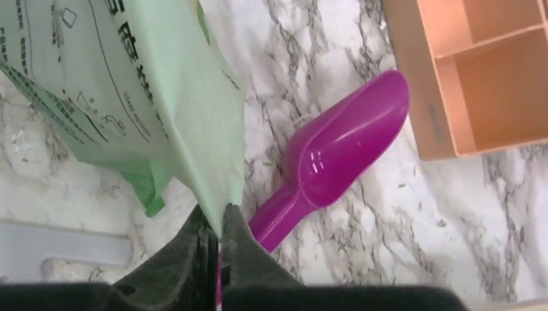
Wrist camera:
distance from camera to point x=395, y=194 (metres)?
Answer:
0.37
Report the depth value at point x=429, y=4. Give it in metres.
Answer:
0.36
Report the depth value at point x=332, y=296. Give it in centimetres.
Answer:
3
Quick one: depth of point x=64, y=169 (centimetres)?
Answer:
28
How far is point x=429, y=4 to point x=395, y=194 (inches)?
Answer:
7
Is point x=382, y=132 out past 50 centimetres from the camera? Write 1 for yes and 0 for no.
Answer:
0
